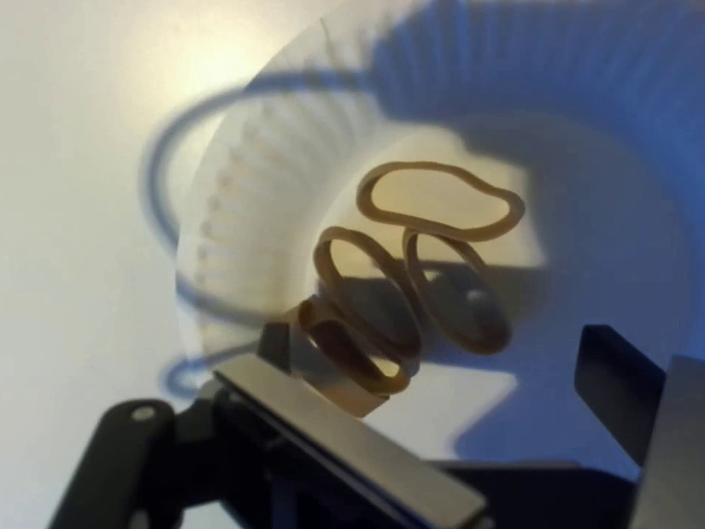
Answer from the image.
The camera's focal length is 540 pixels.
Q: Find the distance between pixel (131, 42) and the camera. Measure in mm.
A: 178
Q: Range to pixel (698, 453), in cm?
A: 9.1
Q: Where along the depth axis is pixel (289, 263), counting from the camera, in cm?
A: 19.8
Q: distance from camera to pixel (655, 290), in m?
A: 0.195
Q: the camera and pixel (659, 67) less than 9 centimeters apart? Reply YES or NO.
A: NO
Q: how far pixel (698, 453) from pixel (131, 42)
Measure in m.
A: 0.189
